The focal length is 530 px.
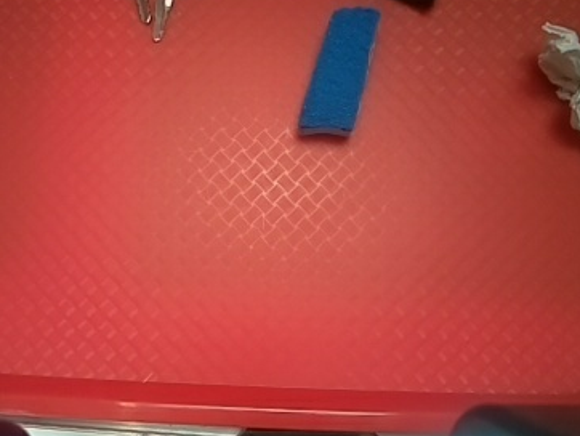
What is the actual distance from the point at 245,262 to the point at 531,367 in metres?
0.160

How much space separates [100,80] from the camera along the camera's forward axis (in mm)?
293

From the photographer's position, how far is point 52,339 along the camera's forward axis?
0.266 meters

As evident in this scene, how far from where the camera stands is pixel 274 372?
27.1cm

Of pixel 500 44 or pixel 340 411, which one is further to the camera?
pixel 500 44

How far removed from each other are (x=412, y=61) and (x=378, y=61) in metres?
0.019

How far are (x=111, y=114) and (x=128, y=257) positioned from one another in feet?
0.264

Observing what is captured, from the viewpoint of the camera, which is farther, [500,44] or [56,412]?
[500,44]

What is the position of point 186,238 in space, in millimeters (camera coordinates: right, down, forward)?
(-55, 10, 280)

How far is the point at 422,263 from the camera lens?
0.288 metres

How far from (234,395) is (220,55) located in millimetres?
185

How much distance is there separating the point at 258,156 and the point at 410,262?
99 mm

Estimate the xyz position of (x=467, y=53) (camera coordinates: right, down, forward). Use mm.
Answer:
(99, -92, 311)

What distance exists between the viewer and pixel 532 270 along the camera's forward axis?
0.292m

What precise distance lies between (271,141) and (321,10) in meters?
0.082

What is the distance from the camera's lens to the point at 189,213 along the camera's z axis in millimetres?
283

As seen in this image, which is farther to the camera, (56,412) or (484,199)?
(484,199)

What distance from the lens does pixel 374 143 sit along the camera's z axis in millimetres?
297

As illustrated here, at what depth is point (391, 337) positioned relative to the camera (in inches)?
10.98

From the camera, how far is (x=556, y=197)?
0.300 m

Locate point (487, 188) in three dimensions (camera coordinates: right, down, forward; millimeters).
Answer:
(107, -16, 298)
